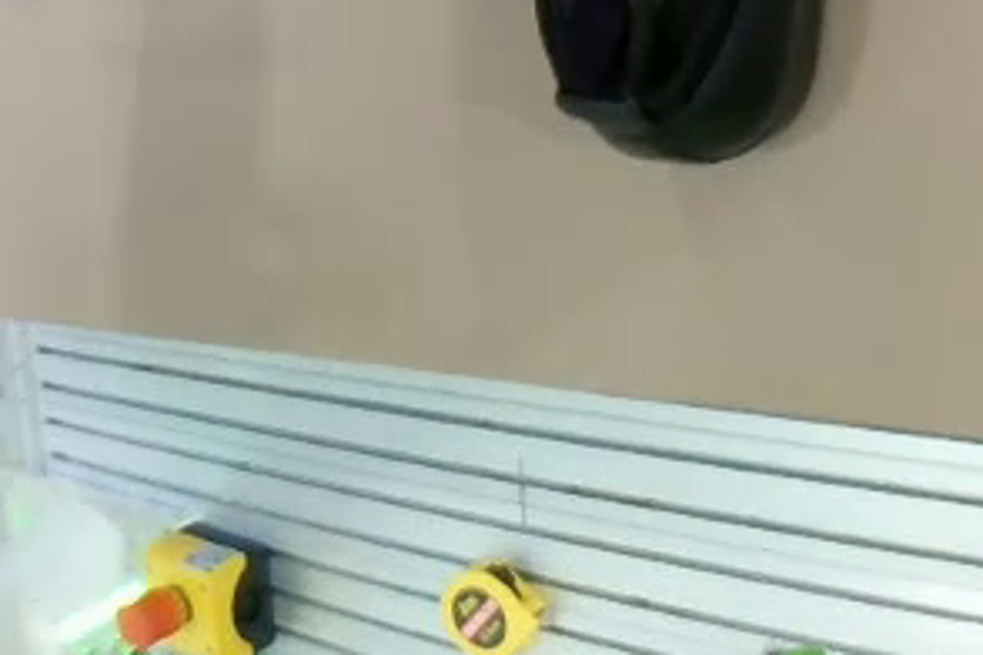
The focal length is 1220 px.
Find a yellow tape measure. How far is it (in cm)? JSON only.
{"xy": [493, 603], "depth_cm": 69.9}
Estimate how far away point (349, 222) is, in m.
0.544
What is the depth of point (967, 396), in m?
0.391
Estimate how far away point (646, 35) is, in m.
0.348
